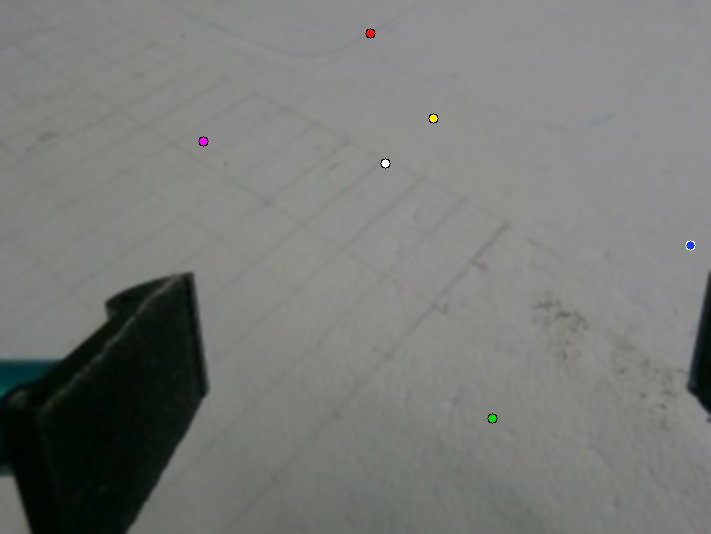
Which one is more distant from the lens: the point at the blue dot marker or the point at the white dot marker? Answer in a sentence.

The point at the white dot marker is further away.

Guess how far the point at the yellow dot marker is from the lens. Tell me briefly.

Somewhere near 24.1 centimeters.

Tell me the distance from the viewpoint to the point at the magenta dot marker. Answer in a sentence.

The camera is 23.7 centimeters from the point at the magenta dot marker.

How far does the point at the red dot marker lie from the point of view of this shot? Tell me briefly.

Around 29.2 centimeters.

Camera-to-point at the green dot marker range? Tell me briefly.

15.0 centimeters from the camera.

